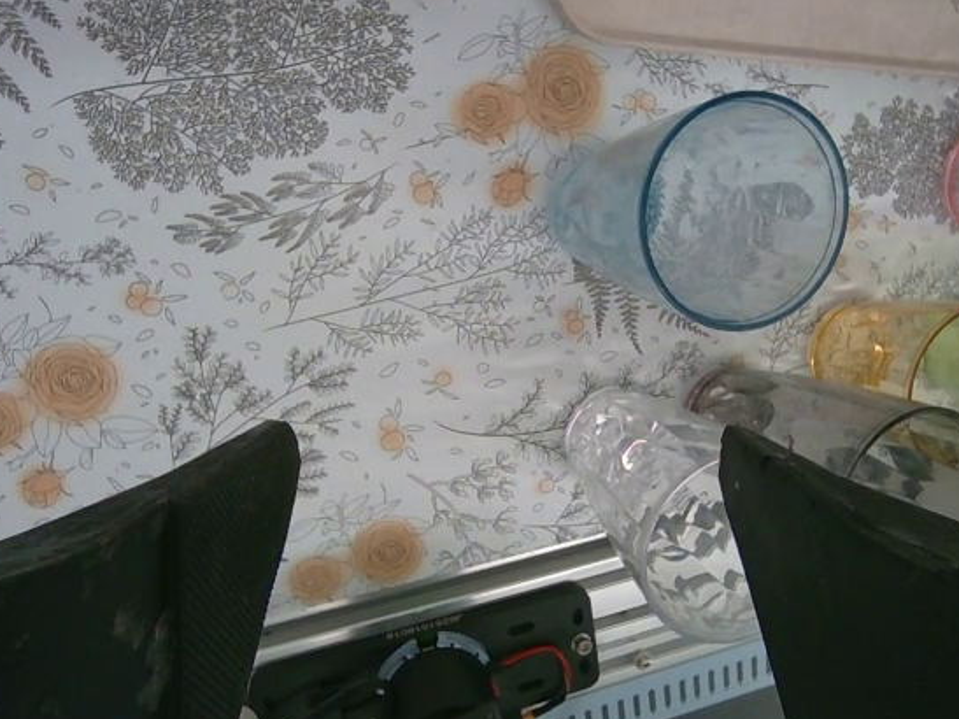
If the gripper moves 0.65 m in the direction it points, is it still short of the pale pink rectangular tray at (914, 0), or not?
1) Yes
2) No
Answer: 2)
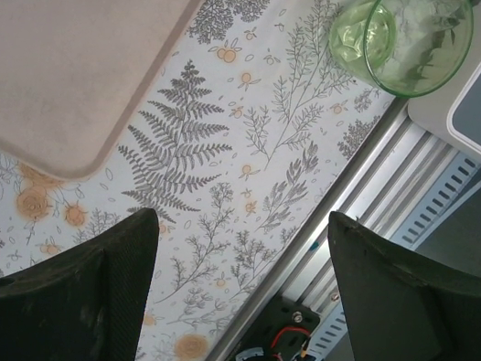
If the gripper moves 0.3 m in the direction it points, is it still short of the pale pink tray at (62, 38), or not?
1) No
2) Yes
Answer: 1)
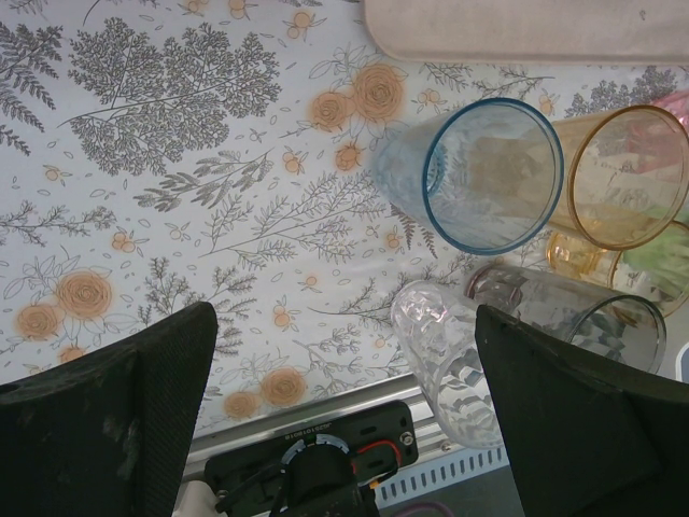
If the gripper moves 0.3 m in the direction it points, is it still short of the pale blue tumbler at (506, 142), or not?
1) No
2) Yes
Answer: 1)
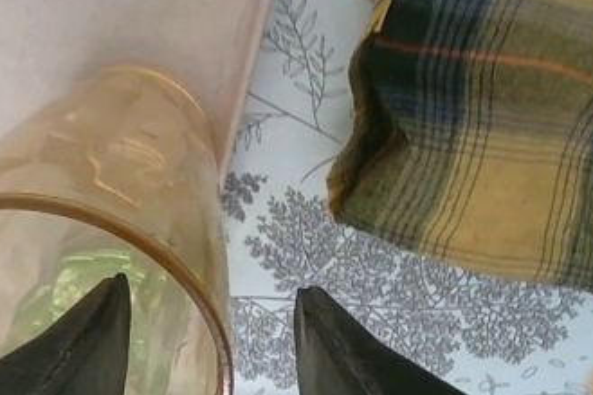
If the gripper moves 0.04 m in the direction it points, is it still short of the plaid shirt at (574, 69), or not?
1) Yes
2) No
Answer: 1)
